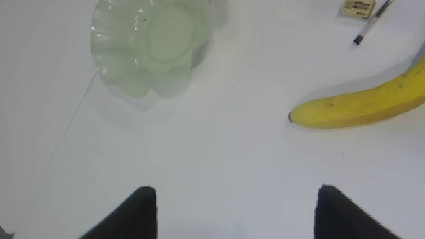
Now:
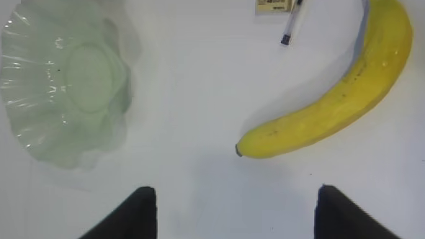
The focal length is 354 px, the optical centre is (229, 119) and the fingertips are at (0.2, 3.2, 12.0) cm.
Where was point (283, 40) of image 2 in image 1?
[356, 40]
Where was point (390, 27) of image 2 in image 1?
out of view
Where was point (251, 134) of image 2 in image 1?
[306, 105]
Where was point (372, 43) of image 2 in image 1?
out of view
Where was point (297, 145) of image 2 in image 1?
[347, 120]
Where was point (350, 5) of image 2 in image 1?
[419, 27]
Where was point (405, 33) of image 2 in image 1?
out of view
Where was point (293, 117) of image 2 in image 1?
[349, 96]
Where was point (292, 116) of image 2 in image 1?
[348, 95]
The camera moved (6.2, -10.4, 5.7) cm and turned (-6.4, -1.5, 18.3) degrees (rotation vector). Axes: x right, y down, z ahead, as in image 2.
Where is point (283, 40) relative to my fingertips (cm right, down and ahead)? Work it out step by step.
Match in image 1: (356, 40)
Lens distortion: small
With the camera's turn undone = (356, 40) rotated by (6.4, 1.5, -18.3) degrees = (332, -43)
Shift in y = -43 - 40 = -83 px
Pixels from centre = -43 - 119 = -162 px
Depth = (focal length * move down - pixels from centre * move ahead) / shift = (354 * (-10.4) - (-162) * 5.7) / (-83) = (-3681.6 - (-923.4)) / (-83) = -2758.2 / (-83) = 33.2 cm
Right of the camera = (x - centre x) * depth / focal length = (283 - 229) * 33.2 / 354 = 5.1 cm
Down from the camera = (y - centre y) * depth / focal length = (40 - 119) * 33.2 / 354 = -7.4 cm
From the fingertips = (right, down, depth) - fingertips = (5.1, -7.4, 33.2) - (0.2, 3.2, 12.0) = (4.9, -10.6, 21.2) cm
Between the fingers? no
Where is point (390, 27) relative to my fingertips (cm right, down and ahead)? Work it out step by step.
Match in image 1: out of view, so can't triangulate
Depth: about 26.6 cm
Right of the camera = (x - centre x) * depth / focal length = (390 - 229) * 26.6 / 354 = 12.1 cm
Down from the camera = (y - centre y) * depth / focal length = (27 - 119) * 26.6 / 354 = -6.9 cm
From the fingertips = (right, down, depth) - fingertips = (12.1, -6.9, 26.6) - (0.2, 3.2, 12.0) = (11.9, -10.1, 14.6) cm
Between the fingers? no
